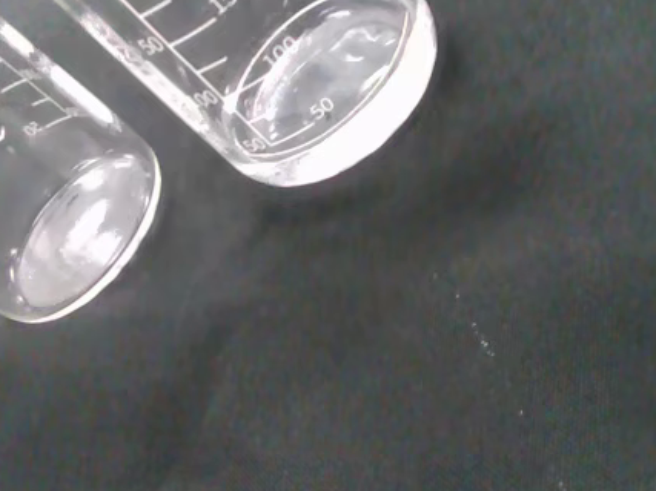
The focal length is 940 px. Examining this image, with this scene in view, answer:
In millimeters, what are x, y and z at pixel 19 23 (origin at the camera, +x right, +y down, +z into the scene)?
(-126, -91, 384)

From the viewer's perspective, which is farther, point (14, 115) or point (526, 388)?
point (14, 115)

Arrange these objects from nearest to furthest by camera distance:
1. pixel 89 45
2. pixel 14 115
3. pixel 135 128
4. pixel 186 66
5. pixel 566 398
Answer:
pixel 566 398
pixel 186 66
pixel 14 115
pixel 135 128
pixel 89 45

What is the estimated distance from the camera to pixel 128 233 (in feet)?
0.83

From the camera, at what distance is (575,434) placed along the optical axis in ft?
0.49

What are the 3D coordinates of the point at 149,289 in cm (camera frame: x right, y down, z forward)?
(-4.5, 1.1, 23.7)

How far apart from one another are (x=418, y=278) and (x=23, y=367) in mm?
119

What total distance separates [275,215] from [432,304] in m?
0.06

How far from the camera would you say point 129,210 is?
0.838 ft

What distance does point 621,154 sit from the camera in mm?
176

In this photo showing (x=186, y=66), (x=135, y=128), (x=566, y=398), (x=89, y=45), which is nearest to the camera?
(x=566, y=398)

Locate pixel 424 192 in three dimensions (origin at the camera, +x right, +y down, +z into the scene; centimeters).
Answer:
(2.1, -1.1, 20.0)

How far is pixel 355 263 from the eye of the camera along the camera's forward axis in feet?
0.66

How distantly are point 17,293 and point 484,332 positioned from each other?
0.14 meters

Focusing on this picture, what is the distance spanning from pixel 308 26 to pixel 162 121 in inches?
3.84

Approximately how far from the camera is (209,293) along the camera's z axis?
22.3cm

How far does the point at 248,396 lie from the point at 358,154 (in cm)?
6.1

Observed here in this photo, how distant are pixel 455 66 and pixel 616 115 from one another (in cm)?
4.7

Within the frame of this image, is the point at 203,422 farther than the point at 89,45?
No

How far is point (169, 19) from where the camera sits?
18.4 cm

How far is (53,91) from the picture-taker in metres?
0.24

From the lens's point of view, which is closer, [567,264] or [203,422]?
[567,264]

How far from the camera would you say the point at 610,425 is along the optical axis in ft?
0.49
